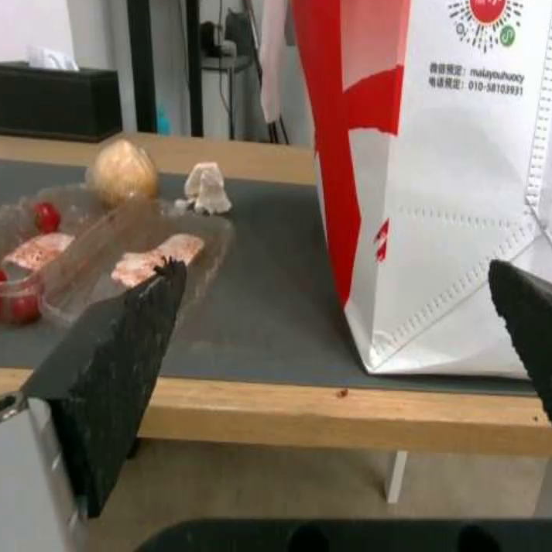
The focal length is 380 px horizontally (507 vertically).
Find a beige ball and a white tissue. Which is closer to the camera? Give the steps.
Beige ball: pixel (122, 173), depth ≈ 47.1 cm
White tissue: pixel (42, 57), depth ≈ 73.6 cm
Depths: 47.1 < 73.6
Closer: beige ball
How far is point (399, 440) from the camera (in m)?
0.273
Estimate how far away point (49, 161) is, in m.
0.623
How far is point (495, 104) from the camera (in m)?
0.233
